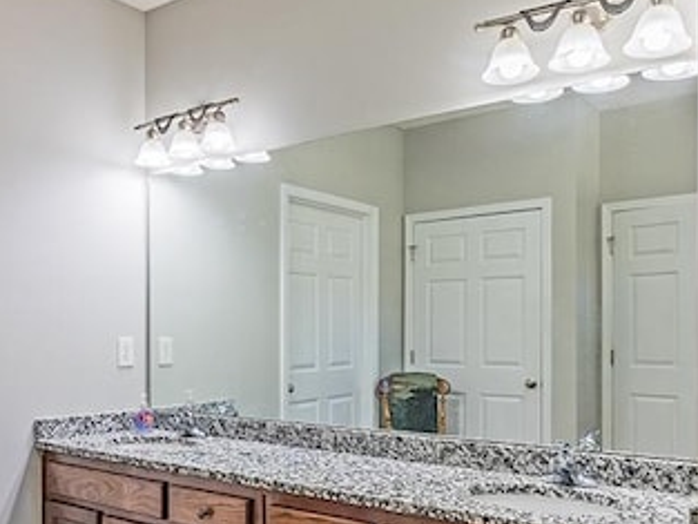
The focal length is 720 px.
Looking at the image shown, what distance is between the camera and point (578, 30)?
209 cm

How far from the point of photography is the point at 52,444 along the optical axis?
256 centimetres

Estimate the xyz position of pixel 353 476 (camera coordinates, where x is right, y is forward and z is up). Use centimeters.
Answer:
(1, 203, -62)

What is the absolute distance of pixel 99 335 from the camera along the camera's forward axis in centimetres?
287

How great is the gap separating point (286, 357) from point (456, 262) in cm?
75

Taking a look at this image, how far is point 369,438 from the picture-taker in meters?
2.44

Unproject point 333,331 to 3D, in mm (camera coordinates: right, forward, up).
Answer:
(-62, 2609, -254)

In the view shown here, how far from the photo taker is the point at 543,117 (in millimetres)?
2258

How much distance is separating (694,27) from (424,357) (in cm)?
117

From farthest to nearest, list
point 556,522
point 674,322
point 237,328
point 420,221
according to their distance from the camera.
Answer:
1. point 237,328
2. point 420,221
3. point 674,322
4. point 556,522

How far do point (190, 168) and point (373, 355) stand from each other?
3.76 feet

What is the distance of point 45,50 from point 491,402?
2.11 m

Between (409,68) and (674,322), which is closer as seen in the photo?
(674,322)

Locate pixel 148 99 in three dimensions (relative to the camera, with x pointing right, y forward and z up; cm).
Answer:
(-89, 319, 70)

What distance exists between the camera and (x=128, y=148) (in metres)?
3.09

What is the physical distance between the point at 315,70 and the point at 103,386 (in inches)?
59.1

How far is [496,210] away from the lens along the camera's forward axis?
2.34 m

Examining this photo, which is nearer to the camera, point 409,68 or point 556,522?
point 556,522

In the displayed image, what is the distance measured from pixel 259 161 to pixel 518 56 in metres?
1.08

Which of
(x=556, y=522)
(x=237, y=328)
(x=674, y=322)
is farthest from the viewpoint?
(x=237, y=328)

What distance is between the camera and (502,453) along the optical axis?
7.18ft

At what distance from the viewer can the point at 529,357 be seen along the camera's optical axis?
2216 millimetres

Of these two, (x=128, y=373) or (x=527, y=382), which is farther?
(x=128, y=373)
